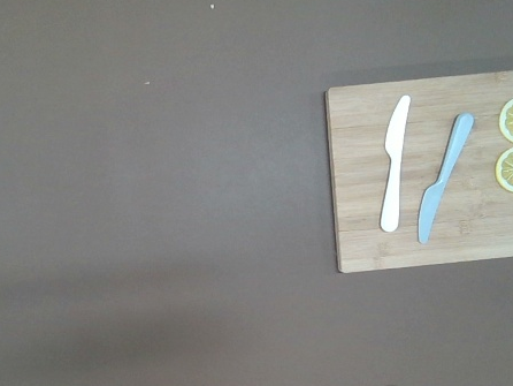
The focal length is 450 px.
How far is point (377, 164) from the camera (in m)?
0.572
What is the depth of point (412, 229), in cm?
58.4
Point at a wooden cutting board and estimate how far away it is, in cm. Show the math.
Pixel: (484, 221)
Edge pixels: (452, 76), (469, 259)
Apparent size = √((469 - 452)² + (259 - 76)²) = 184 px
True size ≈ 23.9 cm
Distance = focal length × true size / apparent size = 450 × 23.9 / 184 = 58.5 cm
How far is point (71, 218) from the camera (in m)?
0.588
